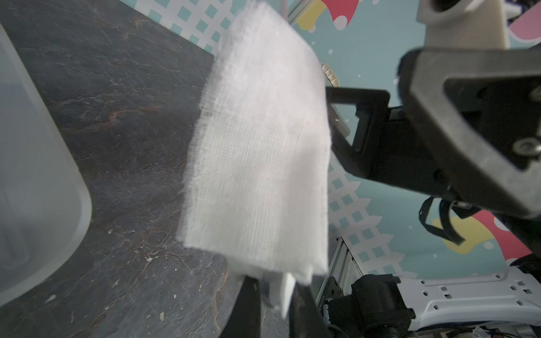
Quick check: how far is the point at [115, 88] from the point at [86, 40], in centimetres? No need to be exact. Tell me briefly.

I get 8cm.

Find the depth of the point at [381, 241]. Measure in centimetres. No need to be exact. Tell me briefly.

It's 60cm away.

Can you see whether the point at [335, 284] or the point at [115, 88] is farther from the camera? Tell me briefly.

My answer is the point at [335, 284].

